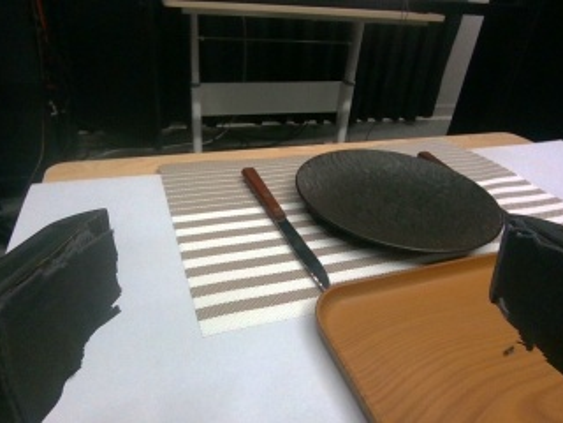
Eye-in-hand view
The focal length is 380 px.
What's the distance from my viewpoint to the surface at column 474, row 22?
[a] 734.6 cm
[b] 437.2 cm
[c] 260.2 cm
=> c
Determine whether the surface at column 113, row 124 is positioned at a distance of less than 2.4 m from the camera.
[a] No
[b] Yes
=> b
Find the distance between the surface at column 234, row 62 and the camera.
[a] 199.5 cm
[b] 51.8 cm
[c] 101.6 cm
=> a
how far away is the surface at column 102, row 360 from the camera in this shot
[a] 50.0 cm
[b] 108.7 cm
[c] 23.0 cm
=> c
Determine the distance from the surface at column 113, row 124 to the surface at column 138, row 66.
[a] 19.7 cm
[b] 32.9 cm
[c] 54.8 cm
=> b
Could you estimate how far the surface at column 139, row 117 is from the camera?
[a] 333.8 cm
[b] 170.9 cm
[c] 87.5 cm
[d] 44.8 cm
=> b
